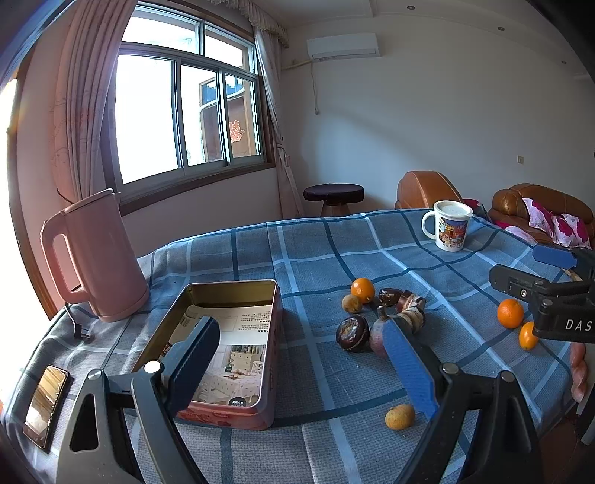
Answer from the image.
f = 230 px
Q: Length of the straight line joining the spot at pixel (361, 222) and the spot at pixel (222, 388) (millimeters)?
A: 445 millimeters
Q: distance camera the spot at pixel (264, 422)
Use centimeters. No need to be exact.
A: 16 centimeters
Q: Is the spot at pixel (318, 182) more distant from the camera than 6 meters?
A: No
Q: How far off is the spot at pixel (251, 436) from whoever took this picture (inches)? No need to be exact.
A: 6 inches
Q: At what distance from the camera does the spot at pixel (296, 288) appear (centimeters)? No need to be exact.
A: 38 centimeters
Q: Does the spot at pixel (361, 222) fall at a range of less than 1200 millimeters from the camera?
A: Yes
